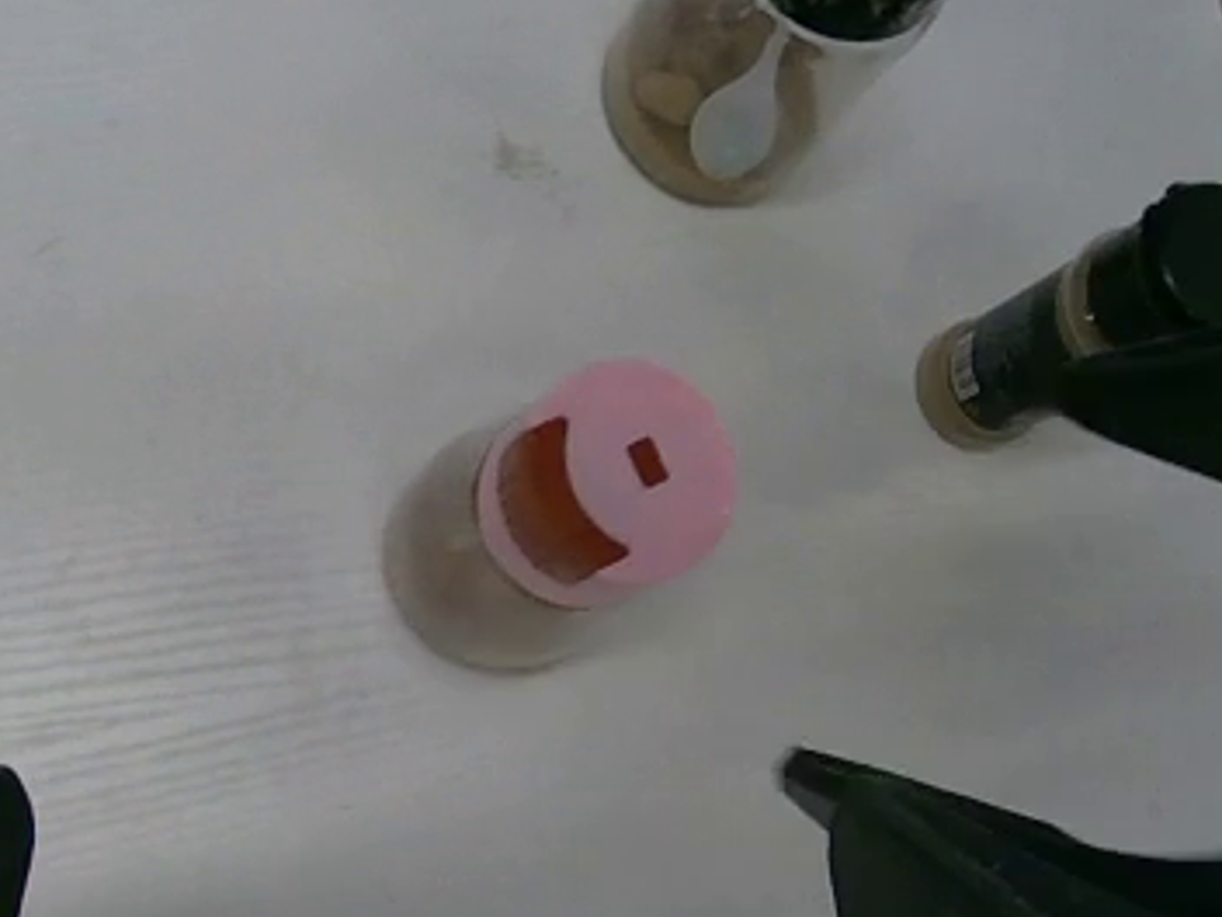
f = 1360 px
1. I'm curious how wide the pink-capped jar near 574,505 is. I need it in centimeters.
4.5 centimeters
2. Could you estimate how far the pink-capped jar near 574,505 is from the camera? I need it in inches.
10.5 inches
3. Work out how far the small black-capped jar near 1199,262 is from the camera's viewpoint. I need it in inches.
12.3 inches
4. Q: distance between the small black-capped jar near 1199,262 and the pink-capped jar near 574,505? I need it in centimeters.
16.7 centimeters
